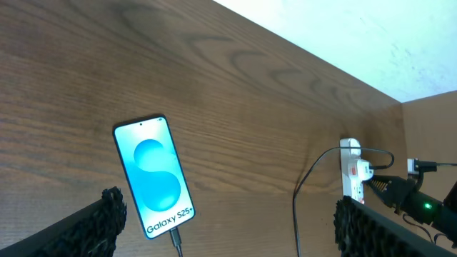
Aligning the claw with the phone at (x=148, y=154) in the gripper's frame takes 0.113 m to the left and 0.100 m down.
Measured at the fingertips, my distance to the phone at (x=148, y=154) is 0.250 m.
